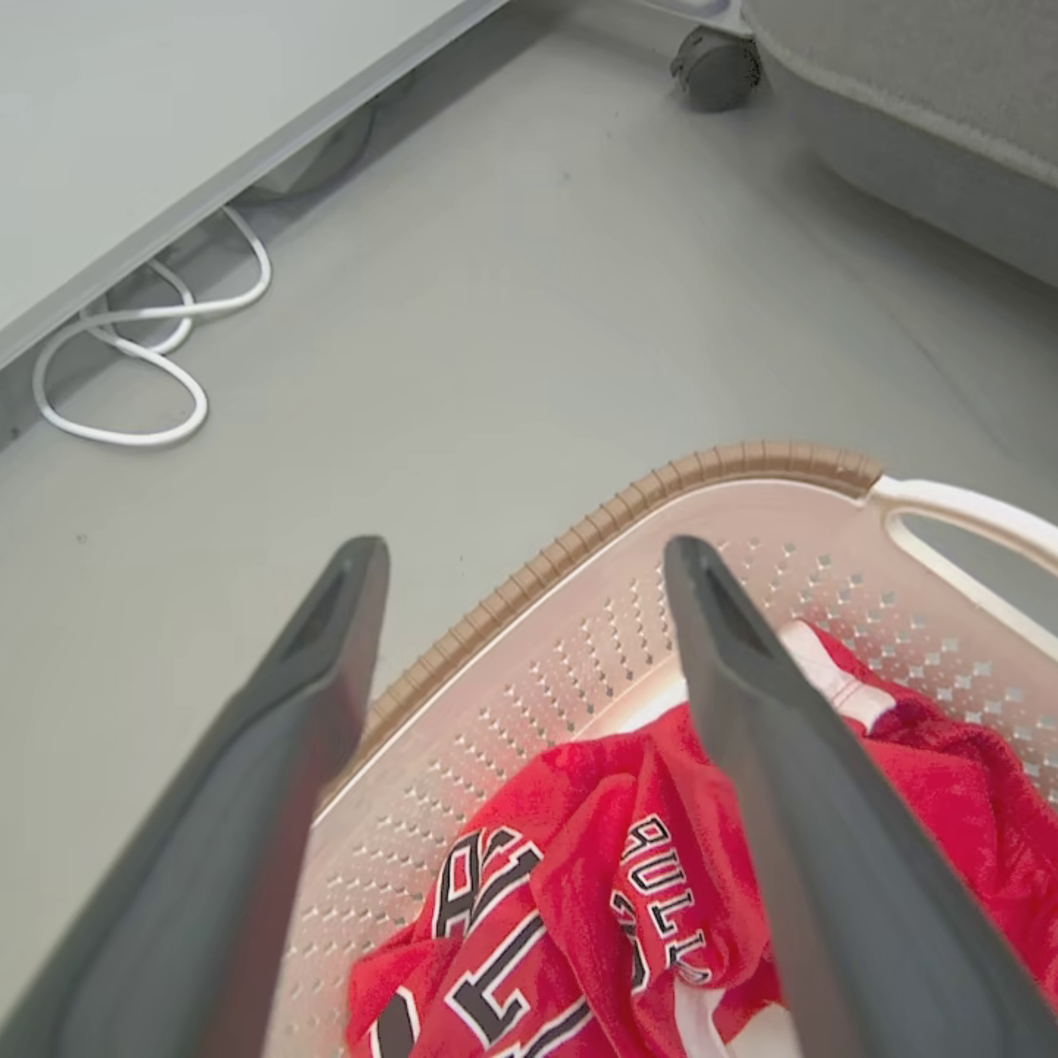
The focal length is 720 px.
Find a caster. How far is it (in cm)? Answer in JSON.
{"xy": [716, 60], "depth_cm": 53.8}
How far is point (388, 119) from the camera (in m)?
0.61
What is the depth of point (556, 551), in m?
0.24
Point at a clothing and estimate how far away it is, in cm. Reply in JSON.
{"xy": [585, 945], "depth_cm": 23.6}
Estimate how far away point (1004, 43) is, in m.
0.30
